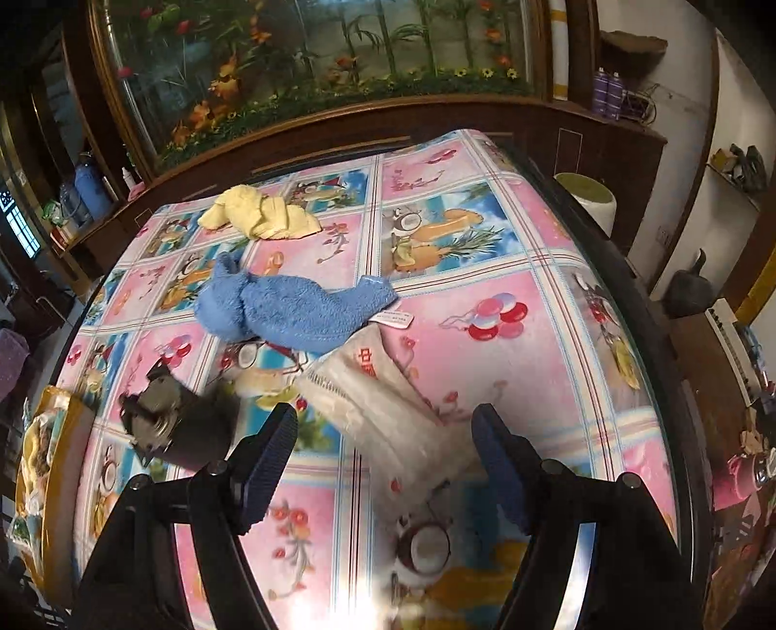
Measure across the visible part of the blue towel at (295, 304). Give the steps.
Physical span ≈ 5.5 cm
Endpoints: (289, 348), (300, 277)
Span in pixels = √((300 - 289)² + (348 - 277)²) = 72 px
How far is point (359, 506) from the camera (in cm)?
15.4
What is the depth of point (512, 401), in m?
0.166
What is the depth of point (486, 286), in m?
0.220
